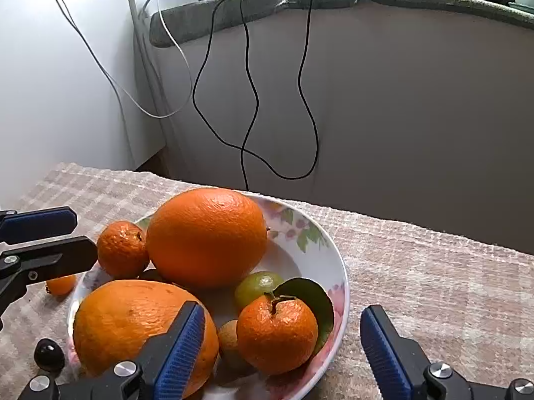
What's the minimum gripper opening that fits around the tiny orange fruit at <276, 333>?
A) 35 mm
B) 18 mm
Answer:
A
